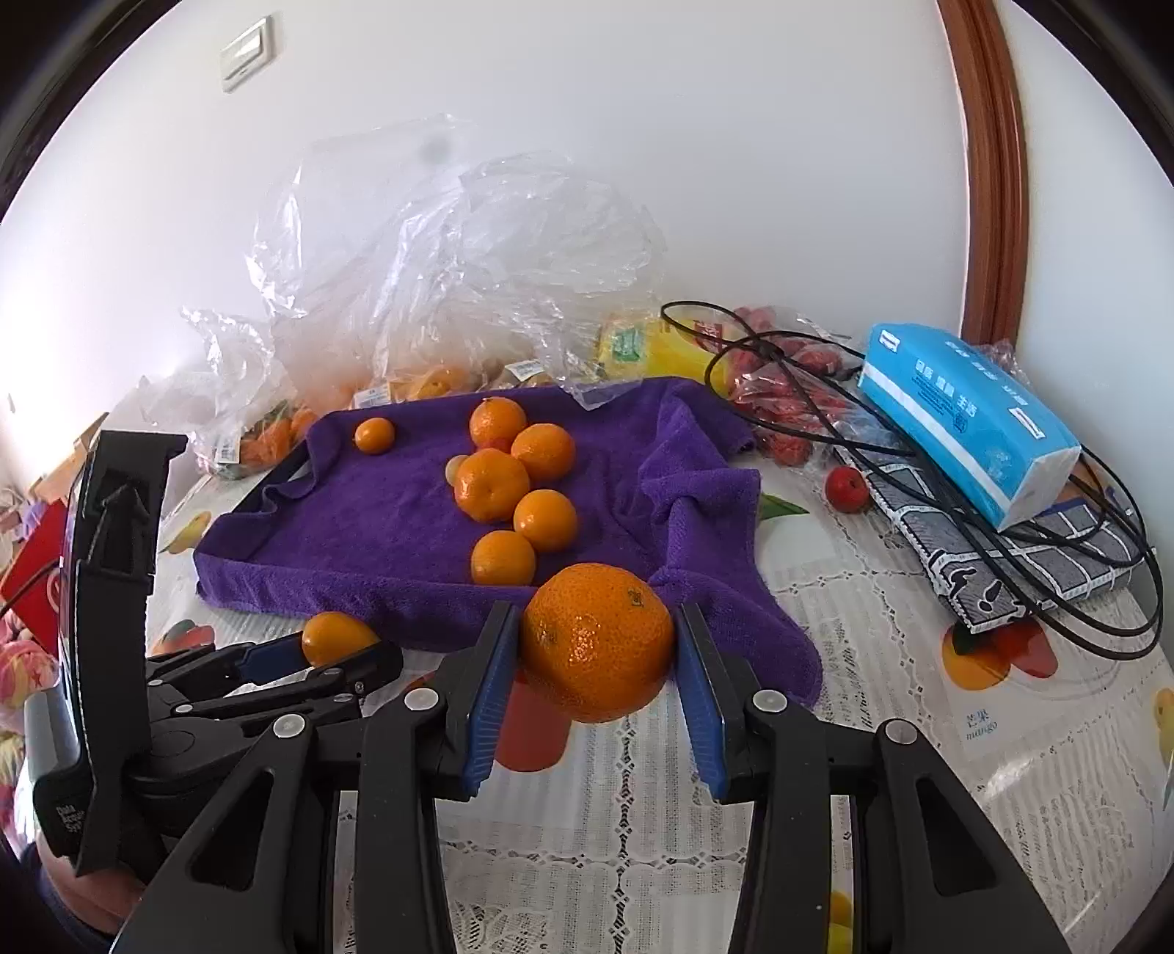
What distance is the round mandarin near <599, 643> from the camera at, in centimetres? 10.0 cm
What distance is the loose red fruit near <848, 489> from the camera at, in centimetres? 22.9 cm
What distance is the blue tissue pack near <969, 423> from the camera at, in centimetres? 18.8 cm
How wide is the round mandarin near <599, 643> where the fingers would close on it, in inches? 1.6 in
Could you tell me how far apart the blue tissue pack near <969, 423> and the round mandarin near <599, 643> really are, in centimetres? 24.1 cm
